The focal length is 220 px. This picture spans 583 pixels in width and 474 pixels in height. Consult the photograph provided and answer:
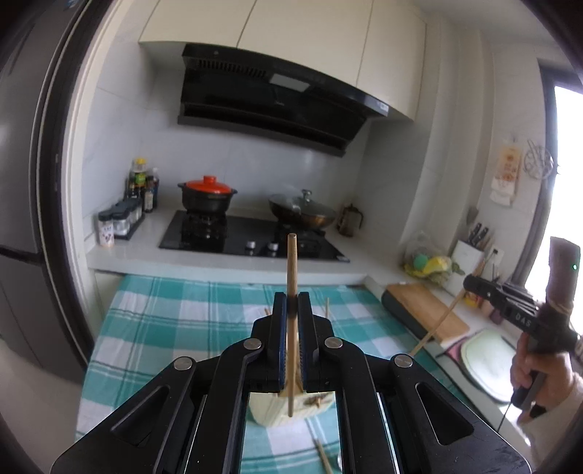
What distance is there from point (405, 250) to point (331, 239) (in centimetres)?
39.3

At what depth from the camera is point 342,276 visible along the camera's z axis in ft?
2.714

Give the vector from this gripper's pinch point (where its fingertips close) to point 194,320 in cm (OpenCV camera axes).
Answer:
(-23.8, 16.3, 37.4)

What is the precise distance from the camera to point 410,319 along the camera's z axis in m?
0.626

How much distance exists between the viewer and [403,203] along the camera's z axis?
3.227 ft

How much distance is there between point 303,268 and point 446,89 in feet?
3.735

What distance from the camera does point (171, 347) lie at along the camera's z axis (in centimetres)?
40.5

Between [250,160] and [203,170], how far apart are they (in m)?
0.252

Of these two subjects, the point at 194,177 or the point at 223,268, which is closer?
the point at 223,268

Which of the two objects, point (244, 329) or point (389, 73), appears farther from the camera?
point (389, 73)

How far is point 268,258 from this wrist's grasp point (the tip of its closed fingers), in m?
0.676

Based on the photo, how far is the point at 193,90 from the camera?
2.403ft

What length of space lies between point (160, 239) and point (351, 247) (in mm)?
890

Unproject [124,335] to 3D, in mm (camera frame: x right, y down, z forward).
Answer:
(-374, 214, 376)

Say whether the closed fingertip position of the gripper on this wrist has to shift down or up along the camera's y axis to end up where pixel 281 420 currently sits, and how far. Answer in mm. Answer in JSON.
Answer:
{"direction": "down", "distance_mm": 267}

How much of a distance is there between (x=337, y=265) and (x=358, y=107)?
0.720 m

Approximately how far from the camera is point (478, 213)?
0.857 metres

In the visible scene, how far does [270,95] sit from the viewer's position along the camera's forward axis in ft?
2.749

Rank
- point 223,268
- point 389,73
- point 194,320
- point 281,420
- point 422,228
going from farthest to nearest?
1. point 422,228
2. point 389,73
3. point 223,268
4. point 194,320
5. point 281,420

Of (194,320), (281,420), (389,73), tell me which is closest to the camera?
(281,420)

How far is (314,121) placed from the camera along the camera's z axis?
0.980 metres

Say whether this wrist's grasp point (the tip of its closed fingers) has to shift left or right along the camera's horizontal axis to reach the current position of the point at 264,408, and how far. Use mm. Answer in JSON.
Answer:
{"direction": "left", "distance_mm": 39}

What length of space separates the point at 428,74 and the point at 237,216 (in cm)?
128.8

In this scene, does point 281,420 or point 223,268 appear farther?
point 223,268

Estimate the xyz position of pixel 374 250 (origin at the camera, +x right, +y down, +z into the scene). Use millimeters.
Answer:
(455, 47, 1149)

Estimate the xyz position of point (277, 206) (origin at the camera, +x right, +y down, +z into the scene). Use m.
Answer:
(-0.048, -0.145, 0.924)

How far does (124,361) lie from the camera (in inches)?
12.57
